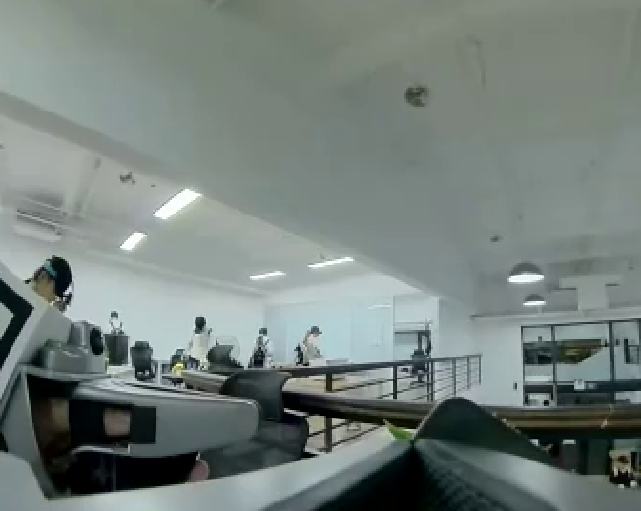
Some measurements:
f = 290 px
Which is the closer of the two, the point at (596, 151) or the point at (475, 182)?
Answer:
the point at (596, 151)
The point at (622, 235) to the point at (596, 151), how far?
Answer:
2.58 m
how far away is the point at (584, 367) from the camera in this shot
Answer:
4.24 m
